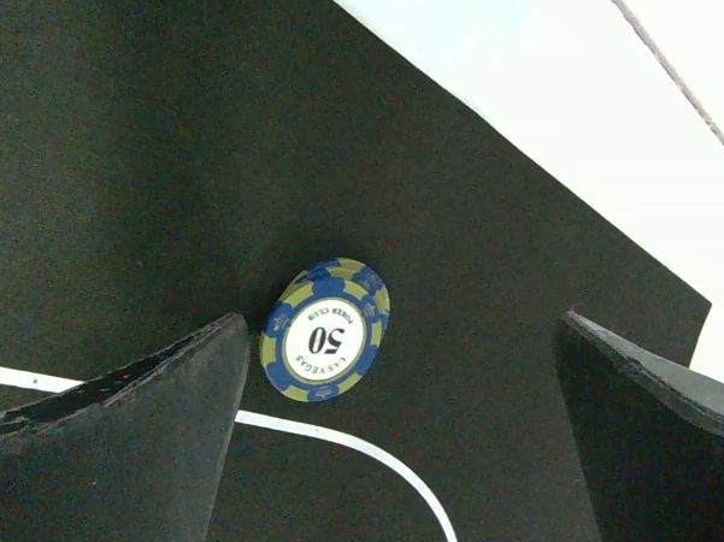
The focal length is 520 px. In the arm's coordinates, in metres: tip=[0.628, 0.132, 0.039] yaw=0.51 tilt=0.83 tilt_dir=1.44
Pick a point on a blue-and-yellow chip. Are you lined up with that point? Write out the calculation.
Blue-and-yellow chip: at (325, 331)
Going straight down, the gripper lands at: (361, 302)
Gap right in the image: about -0.014 m
Gap up in the image: about -0.007 m
Image right, in the arm's axes = (cos(yaw), sin(yaw)) = (cos(0.51), sin(0.51)) = (0.873, 0.488)
Image up, in the arm's axes = (-sin(yaw), cos(yaw)) = (-0.488, 0.873)
Move = gap right * image right + gap up * image up = -0.014 * (0.873, 0.488) + (-0.007) * (-0.488, 0.873) = (-0.009, -0.013) m
New position = tip + move = (0.628, 0.132) + (-0.009, -0.013) = (0.619, 0.119) m
Length of the move = sqrt((-0.009)^2 + (-0.013)^2) = 0.016 m
Lined up (within 0.02 m)? 0.016 < 0.02, so yes
